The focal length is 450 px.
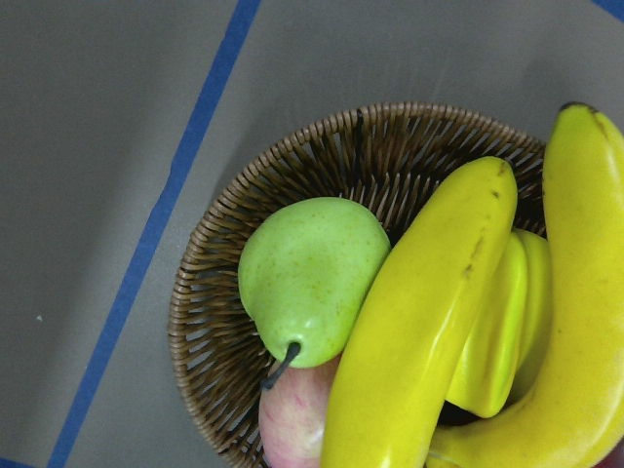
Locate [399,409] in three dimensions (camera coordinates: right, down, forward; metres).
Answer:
(0.031, 0.064, 0.161)

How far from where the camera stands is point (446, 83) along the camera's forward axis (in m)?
0.242

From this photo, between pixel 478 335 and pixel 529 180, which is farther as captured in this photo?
pixel 529 180

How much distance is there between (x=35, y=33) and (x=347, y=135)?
15.8cm

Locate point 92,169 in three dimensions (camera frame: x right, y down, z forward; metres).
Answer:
(-0.115, -0.033, 0.235)

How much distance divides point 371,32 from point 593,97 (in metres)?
0.133

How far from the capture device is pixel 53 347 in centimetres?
26.1

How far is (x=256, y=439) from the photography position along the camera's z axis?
0.252m

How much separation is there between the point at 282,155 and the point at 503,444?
0.166 metres

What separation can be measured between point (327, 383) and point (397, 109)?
128mm

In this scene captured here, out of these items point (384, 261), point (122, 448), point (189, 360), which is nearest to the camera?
point (384, 261)

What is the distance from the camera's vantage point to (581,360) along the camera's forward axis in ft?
0.612

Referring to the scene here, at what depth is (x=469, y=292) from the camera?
170 millimetres

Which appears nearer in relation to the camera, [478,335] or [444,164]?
[478,335]

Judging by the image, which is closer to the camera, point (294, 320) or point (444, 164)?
point (294, 320)

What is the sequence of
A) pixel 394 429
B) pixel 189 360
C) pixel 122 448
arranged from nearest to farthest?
pixel 394 429 < pixel 189 360 < pixel 122 448

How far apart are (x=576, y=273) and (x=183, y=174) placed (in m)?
0.193

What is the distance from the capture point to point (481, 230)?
180mm

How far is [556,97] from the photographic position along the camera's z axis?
0.251m

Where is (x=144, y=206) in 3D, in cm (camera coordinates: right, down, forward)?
(-9.1, -1.4, 24.4)

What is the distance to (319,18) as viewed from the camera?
0.744 feet

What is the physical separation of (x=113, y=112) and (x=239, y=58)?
70mm

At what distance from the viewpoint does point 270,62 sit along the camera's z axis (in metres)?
0.230
